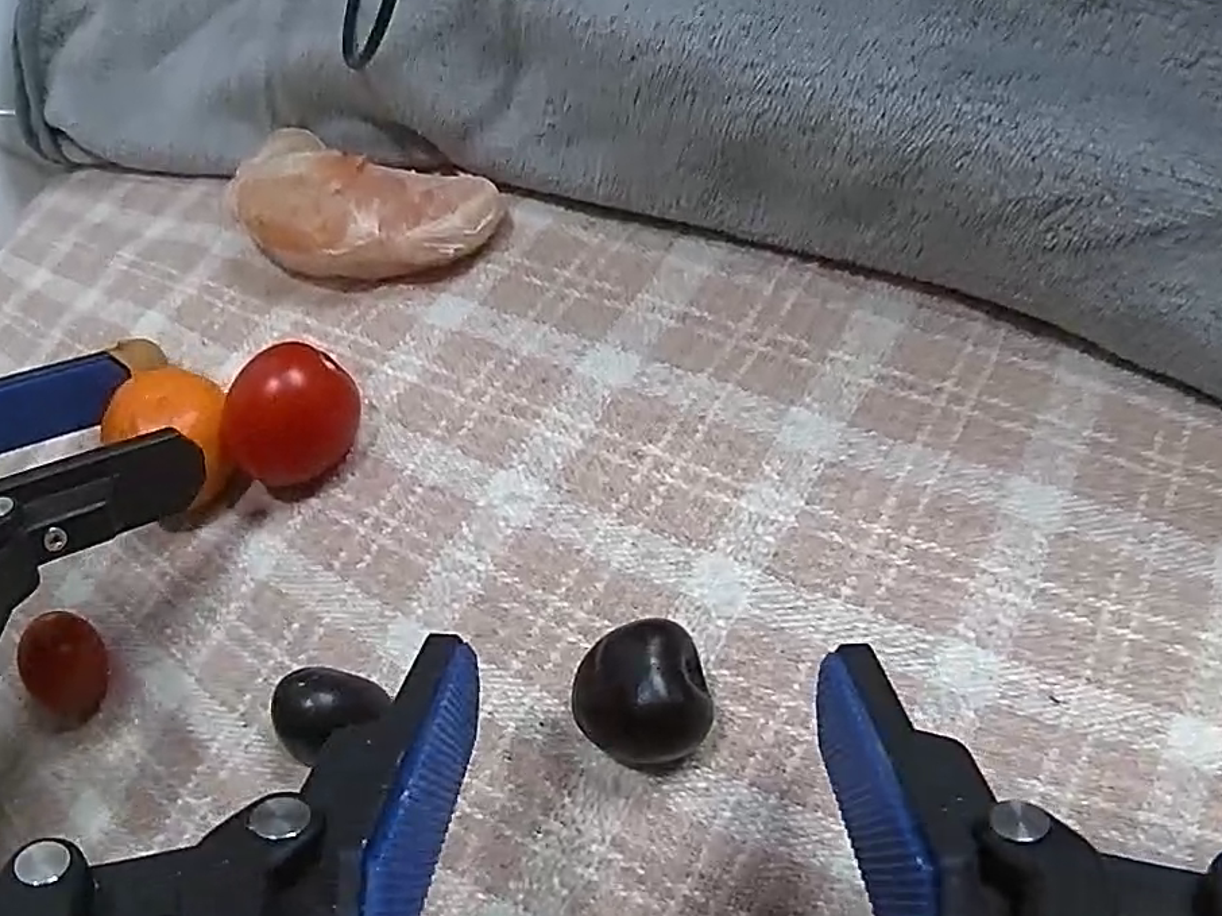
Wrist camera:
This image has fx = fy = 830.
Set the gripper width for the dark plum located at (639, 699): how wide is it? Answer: It's about 2.3 cm across.
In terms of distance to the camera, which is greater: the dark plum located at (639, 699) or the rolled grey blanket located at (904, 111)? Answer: The more distant is the rolled grey blanket.
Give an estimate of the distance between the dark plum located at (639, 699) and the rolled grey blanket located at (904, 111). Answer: The distance is about 12.6 cm.
